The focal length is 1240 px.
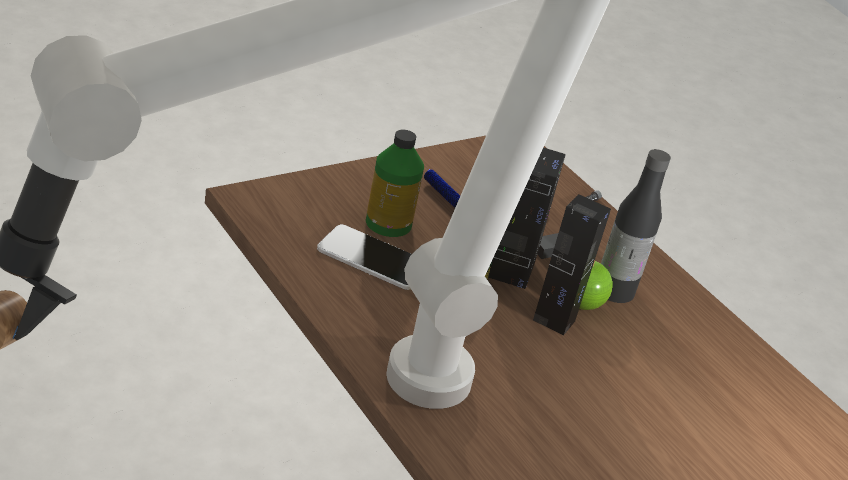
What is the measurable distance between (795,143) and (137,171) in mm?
2174

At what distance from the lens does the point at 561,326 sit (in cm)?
166.9

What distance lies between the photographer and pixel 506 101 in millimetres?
1329

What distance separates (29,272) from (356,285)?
0.58 m

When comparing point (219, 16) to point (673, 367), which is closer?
point (673, 367)

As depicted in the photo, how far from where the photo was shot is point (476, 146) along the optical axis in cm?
203.6

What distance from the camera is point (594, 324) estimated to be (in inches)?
67.18

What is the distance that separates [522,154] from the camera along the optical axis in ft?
4.40

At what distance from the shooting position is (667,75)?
4387mm

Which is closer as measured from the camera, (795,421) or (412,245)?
(795,421)

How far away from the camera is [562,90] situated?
4.293 feet

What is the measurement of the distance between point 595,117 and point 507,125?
2.77 m

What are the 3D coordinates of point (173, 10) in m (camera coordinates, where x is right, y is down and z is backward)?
(-0.837, -0.767, -4.133)

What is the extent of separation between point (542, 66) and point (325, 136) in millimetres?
2409

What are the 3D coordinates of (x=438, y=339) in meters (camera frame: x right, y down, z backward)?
(0.017, 0.119, -1.474)

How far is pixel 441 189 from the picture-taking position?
1879 millimetres
